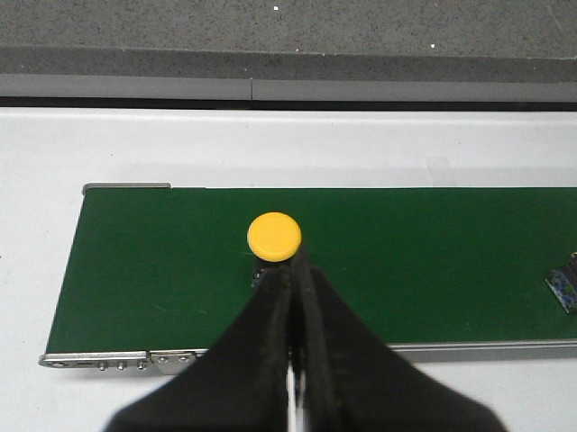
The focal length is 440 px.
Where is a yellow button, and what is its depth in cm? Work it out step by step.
Location: (273, 236)
Edge pixels: (247, 237), (301, 237)
Apparent size = 301 - 247 = 54 px
True size ~ 3.8 cm
Depth = focal length * true size / apparent size = 440 * 3.8 / 54 = 31.0 cm
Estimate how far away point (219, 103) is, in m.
0.568
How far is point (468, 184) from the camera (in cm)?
52.1
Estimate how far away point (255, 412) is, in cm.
5.4
